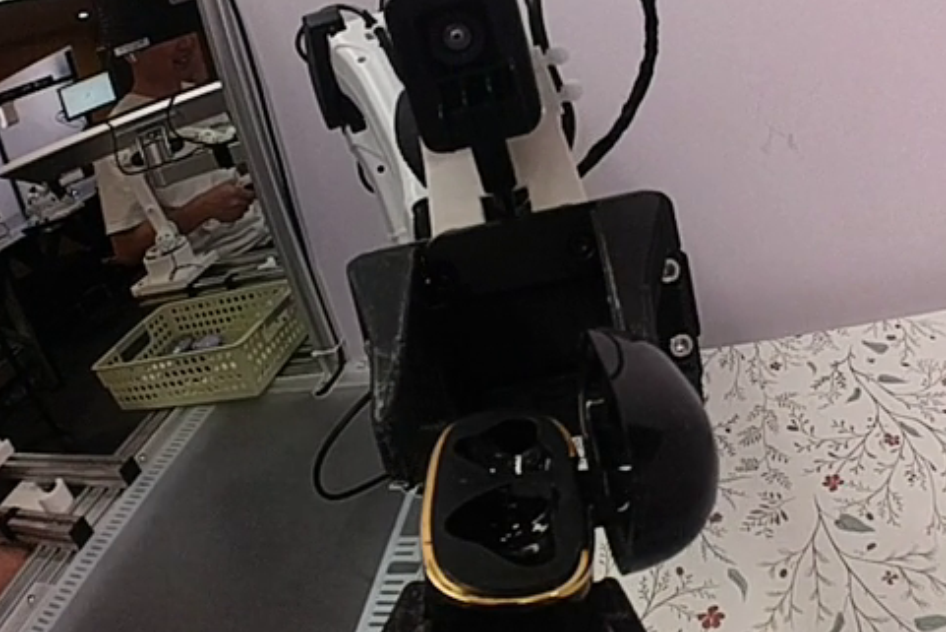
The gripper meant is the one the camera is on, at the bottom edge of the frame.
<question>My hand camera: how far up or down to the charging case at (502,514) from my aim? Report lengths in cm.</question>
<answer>1.8 up</answer>
